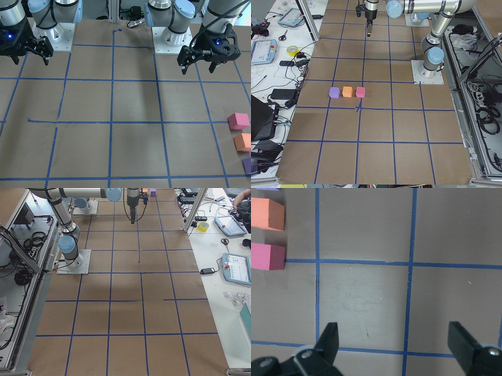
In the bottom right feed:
Along the approach axis only, how far from the fingertips to the pinkish-red block at pixel (x=267, y=256)?
=> 27.0 centimeters
Along the approach axis only, how far from the fingertips to the orange block at pixel (x=266, y=214)?
=> 27.8 centimeters
what in-plane offset gets the end effector aligned with the orange block at pixel (x=266, y=214) in the wrist cam view
=> Left by 27.1 centimeters, up by 13.4 centimeters
Before grasping, in my camera's picture, do I need to go up or down to point straight at the pinkish-red block at pixel (x=267, y=256)?
=> Up
how far left or right do the fingers have to go to be in line with the pinkish-red block at pixel (x=267, y=256)
=> Left by 27.6 centimeters
